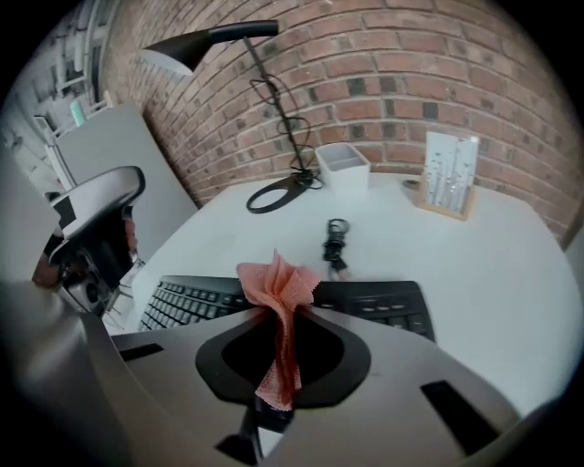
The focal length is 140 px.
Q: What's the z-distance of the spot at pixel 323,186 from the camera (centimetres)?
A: 34.1 cm
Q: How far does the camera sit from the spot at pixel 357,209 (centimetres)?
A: 24.4 cm
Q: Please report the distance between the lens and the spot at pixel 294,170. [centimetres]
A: 45.7 cm
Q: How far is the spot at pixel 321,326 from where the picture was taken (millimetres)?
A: 70 mm
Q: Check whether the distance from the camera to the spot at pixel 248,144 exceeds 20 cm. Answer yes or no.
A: yes
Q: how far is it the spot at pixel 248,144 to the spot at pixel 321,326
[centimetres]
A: 56.6 cm
